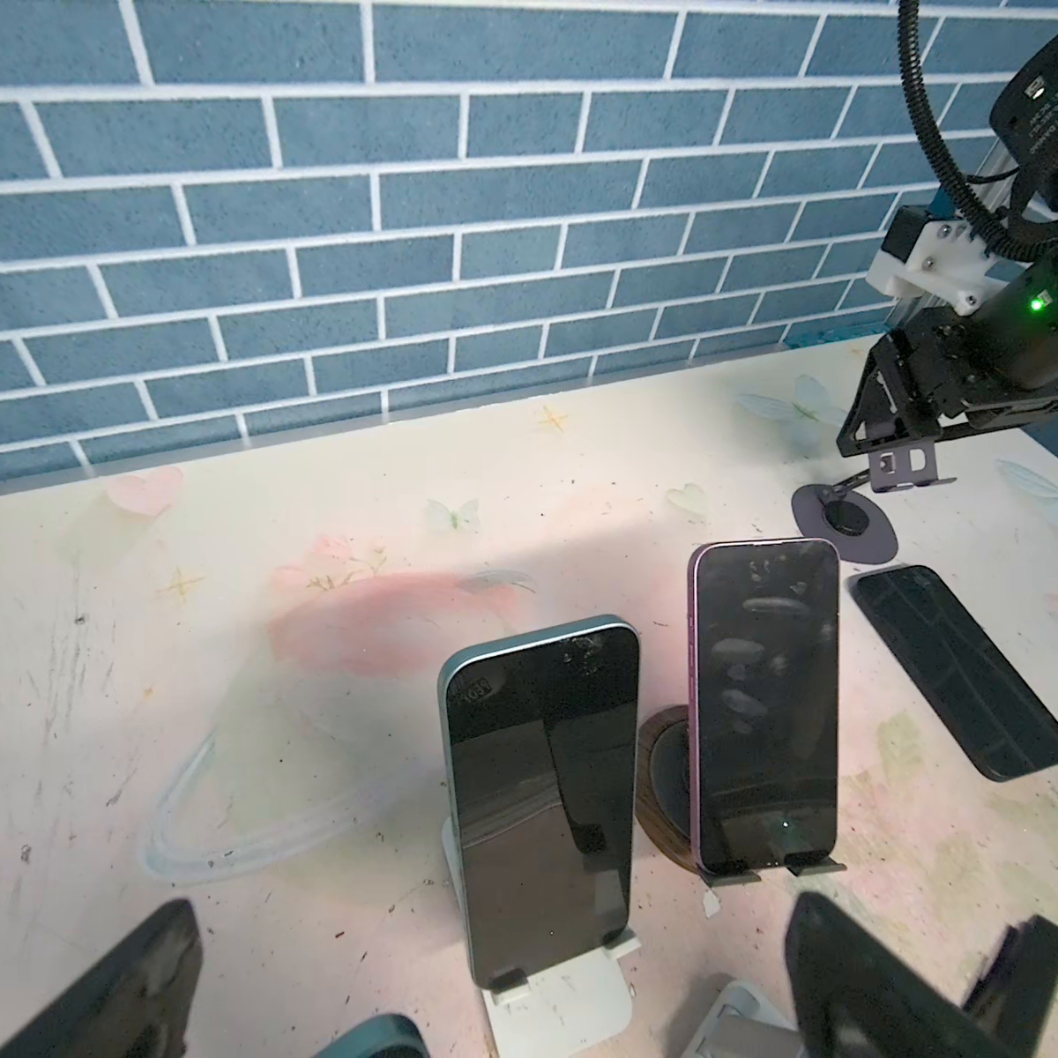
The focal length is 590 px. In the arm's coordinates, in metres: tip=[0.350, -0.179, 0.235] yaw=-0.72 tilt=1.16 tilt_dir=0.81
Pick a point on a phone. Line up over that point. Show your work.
Phone: pixel (961, 669)
Going straight down, the gripper lands at: (439, 1024)
Offset right in the image ≈ 0.342 m
Offset up in the image ≈ 0.184 m
Image right, in the arm's axes = (cos(yaw), sin(yaw)) = (cos(-0.72), sin(-0.72)) = (0.752, -0.659)
Image up, in the arm's axes = (-sin(yaw), cos(yaw)) = (0.659, 0.752)
Move = offset right × image right + offset up × image up = 0.342 × (0.752, -0.659) + 0.184 × (0.659, 0.752) = (0.378, -0.087) m
Goal = tip + move = (0.350, -0.179) + (0.378, -0.087) = (0.728, -0.266) m
Distance to move = √(0.378² + (-0.087)²) = 0.388 m
Lined up before the move (within 0.02 m)? 0.388 ≥ 0.02, so no
